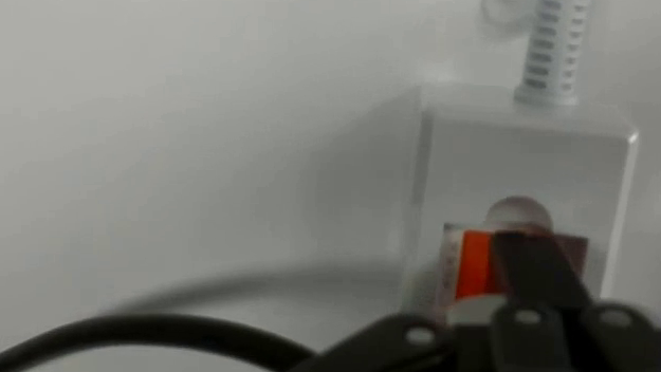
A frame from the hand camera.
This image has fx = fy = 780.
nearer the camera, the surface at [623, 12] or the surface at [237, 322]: the surface at [623, 12]
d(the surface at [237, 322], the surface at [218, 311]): 7 mm
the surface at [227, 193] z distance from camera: 218 mm
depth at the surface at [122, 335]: 231 mm
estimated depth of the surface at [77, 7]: 208 mm
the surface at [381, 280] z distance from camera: 221 mm
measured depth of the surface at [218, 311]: 229 mm
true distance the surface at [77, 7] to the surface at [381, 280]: 109 mm
